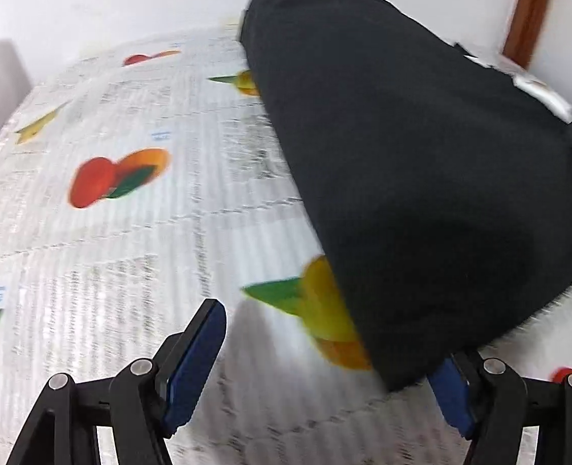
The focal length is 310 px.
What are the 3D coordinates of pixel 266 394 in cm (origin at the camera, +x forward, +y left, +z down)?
(11.1, 0.9, 6.3)

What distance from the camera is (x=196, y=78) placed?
27.7cm

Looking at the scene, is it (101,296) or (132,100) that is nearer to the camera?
(101,296)

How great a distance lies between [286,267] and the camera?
0.488 ft

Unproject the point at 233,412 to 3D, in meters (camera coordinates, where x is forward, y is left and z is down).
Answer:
(0.106, 0.022, 0.070)

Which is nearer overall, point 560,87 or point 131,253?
point 131,253

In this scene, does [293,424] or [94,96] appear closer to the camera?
[293,424]

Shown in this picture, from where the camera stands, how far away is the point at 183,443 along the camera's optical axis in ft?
0.32

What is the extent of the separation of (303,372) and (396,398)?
0.130 ft

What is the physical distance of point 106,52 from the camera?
1.170ft

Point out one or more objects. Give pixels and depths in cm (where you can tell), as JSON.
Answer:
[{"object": "fruit-and-newsprint cloth", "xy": [120, 251], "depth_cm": 15.2}, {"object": "black garment", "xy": [424, 173]}]

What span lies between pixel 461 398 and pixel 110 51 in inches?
20.94

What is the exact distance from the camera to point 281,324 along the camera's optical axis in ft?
0.43

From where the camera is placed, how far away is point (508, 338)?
0.12 meters

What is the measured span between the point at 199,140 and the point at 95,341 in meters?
0.15

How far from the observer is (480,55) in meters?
0.42

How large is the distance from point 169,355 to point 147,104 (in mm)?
245

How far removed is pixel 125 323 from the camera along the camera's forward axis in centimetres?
12.7
